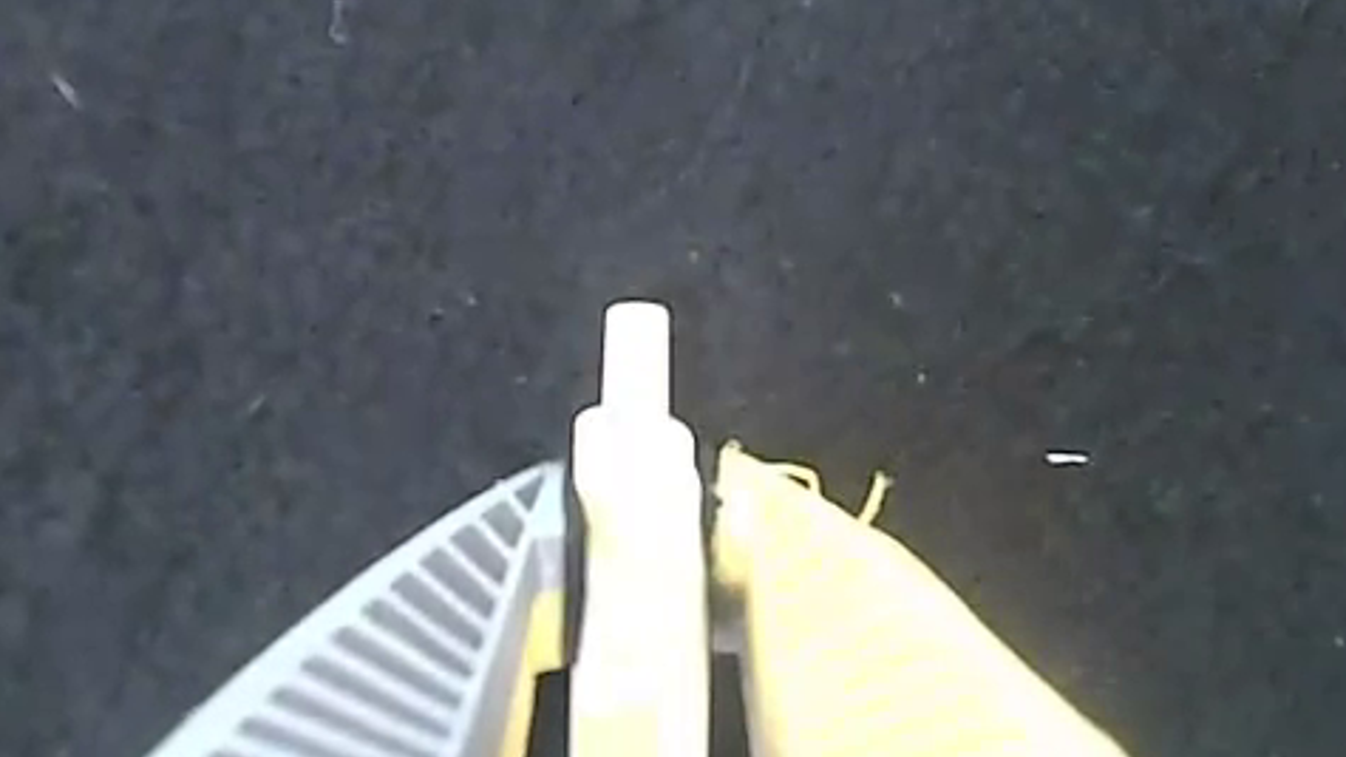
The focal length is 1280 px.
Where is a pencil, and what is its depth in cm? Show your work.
Pixel: (636, 477)
Edge pixels: (582, 599), (707, 599)
Size in the image = 707 - 582 = 125 px
Actual size ≈ 1.1 cm
Depth = focal length * actual size / size in the image = 1280 * 1.1 / 125 = 11.3 cm
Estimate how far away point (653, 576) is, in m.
0.12
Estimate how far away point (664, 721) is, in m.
0.12
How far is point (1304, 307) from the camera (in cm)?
13.7
